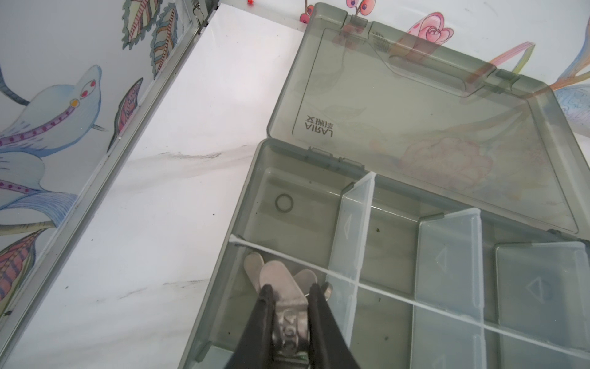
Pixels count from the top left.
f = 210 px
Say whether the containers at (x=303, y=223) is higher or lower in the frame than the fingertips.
higher
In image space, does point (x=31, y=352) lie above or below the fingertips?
below
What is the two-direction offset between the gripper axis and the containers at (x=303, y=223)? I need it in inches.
0.4 in to the right / 0.8 in down
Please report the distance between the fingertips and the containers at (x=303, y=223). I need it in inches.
roughly 3.2 in
